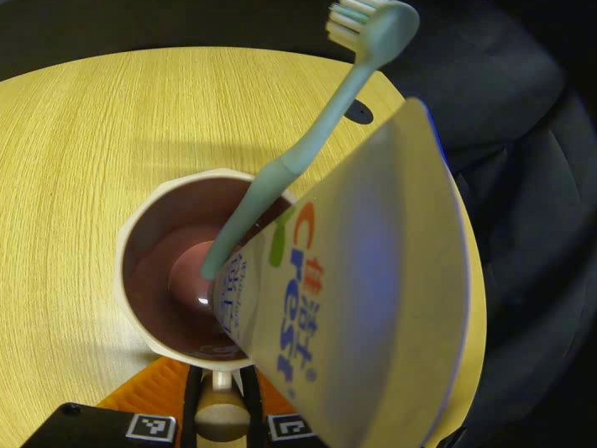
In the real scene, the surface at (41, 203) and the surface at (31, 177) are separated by 4.8 centimeters, point to point.
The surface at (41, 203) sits 18.3 centimeters from the camera.
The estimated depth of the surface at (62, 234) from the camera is 18.4 centimeters.
